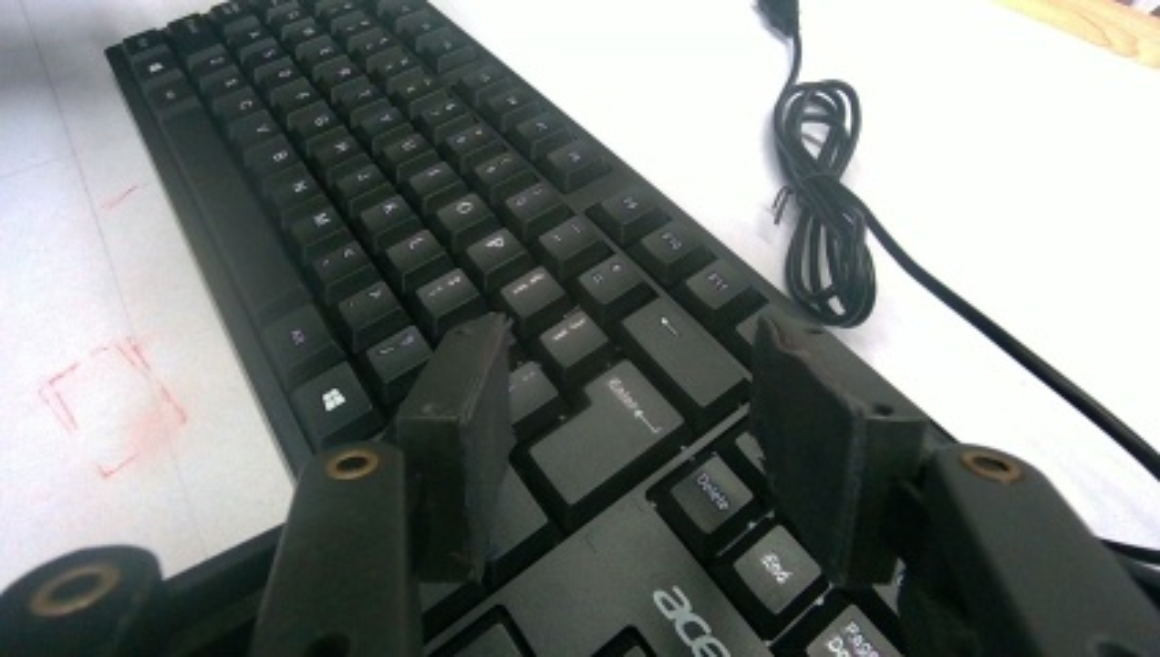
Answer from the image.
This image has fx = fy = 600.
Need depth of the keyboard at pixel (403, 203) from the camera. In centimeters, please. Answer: About 18.3 cm.
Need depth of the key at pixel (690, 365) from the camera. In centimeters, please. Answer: About 14.5 cm.
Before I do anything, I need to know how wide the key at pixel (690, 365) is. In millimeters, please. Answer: About 18 mm.
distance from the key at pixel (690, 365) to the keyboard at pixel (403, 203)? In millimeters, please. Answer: About 101 mm.
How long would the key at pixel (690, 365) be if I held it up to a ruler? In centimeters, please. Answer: About 3.4 cm.
